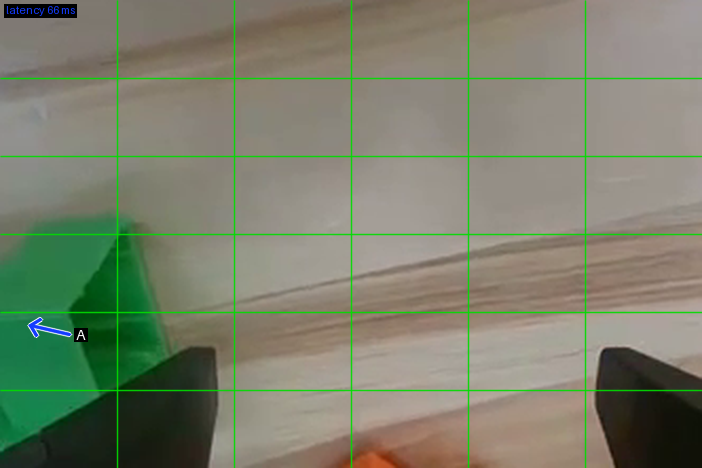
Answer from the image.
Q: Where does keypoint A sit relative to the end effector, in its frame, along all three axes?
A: 61 mm left / 7 mm up / 2 mm forward
